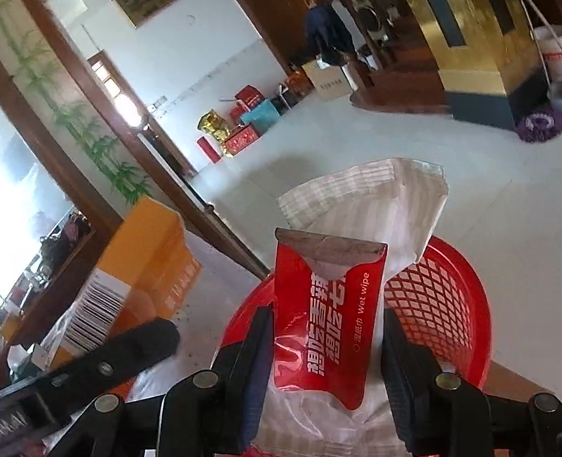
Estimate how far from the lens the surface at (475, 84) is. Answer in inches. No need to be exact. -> Approx. 56 inches.
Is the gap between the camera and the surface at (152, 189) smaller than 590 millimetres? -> Nope.
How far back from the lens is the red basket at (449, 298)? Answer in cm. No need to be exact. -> Approx. 21 centimetres.
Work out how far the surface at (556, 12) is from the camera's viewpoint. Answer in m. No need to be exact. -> Approx. 1.16 metres.
